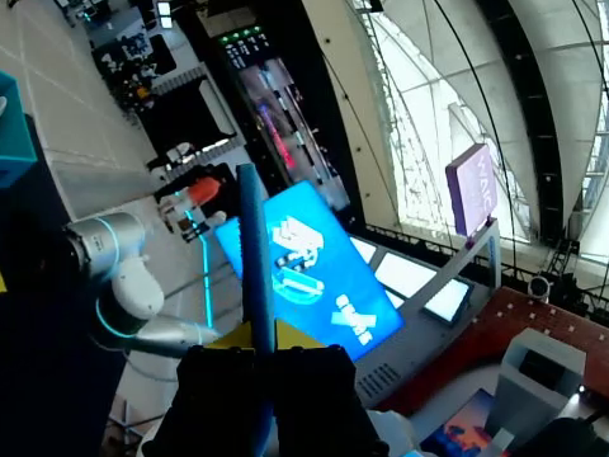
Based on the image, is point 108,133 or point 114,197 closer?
point 114,197

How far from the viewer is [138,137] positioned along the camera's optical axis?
5.627 meters

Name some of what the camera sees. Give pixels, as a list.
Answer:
- insole (255, 268)

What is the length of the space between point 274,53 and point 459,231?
6.115 metres

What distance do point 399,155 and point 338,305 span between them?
5348 millimetres

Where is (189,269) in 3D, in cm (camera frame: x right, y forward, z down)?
(-236.5, 518.1, 88.1)

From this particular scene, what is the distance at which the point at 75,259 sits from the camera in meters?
0.266

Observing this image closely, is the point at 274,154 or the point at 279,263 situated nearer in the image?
the point at 279,263

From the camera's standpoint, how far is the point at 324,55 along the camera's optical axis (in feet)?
17.031

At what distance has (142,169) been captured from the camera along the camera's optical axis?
5.099 m

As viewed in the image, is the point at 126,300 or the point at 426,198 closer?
the point at 126,300

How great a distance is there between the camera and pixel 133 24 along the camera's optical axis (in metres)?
4.024

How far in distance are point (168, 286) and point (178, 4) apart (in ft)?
22.600

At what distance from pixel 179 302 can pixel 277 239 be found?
9.384 feet

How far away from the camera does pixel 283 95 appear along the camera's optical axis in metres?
6.167

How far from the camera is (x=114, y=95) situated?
15.550ft

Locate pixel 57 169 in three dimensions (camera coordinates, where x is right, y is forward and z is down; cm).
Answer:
(-242.0, 176.9, -56.8)

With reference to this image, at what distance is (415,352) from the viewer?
2.458 metres
